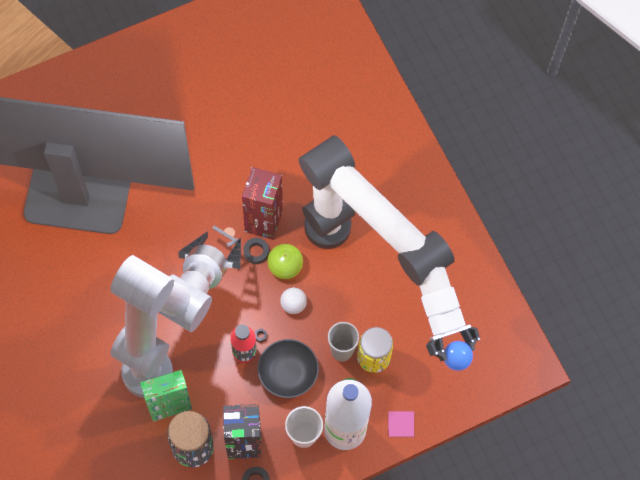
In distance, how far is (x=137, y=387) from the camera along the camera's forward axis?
3.11 meters

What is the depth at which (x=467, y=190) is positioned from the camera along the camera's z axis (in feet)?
13.22

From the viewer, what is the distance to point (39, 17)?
4193 mm

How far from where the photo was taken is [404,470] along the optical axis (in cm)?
375.6

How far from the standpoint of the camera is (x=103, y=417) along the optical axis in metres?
3.12

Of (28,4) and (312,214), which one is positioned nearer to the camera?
(312,214)

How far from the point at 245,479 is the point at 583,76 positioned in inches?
66.99

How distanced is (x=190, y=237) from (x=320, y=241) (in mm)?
288

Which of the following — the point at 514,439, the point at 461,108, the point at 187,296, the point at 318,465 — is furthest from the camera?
the point at 461,108

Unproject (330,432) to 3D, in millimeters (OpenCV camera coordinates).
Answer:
(21, 392, 3027)

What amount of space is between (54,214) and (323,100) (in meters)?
0.66

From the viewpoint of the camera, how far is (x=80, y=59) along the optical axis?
3421 mm

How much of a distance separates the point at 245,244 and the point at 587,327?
1104 millimetres

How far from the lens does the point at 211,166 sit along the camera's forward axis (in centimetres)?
333.2

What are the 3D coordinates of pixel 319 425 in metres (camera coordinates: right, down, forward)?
(-0.001, 0.382, 3.062)

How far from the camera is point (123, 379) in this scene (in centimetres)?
312.2

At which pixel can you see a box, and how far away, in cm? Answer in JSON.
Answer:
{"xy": [242, 431], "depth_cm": 292.4}

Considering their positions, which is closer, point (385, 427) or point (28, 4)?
point (385, 427)
